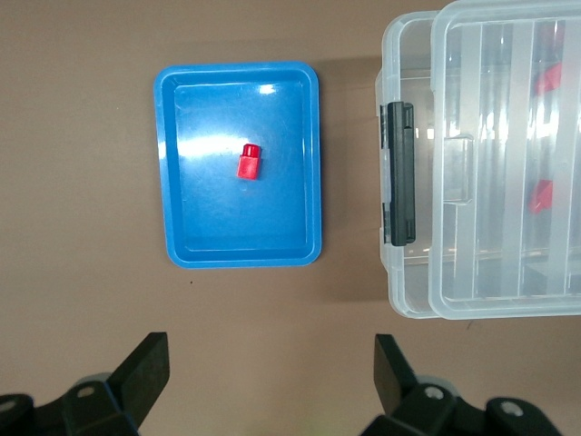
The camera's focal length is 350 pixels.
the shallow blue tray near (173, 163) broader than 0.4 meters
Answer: No.
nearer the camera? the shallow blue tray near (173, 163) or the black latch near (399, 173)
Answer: black latch
